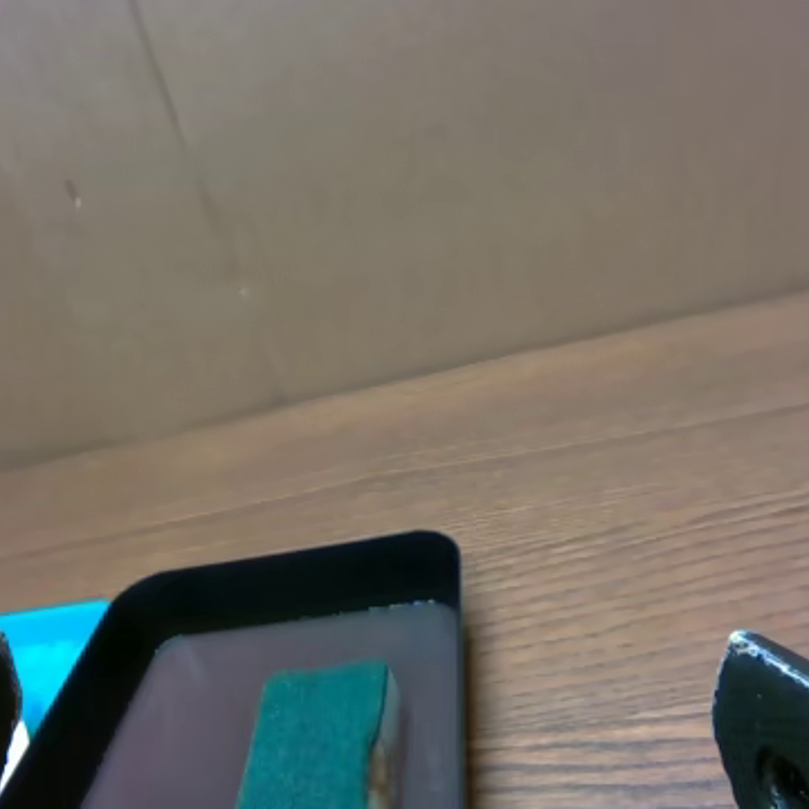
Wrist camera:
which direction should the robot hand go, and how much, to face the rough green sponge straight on The alignment correction needed for the rough green sponge in the end effector's frame is 1.4 cm to the left and 16.2 cm down.
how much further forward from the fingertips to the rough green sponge Only counting the approach direction, the rough green sponge is forward of the fingertip plane by 13.1 cm.
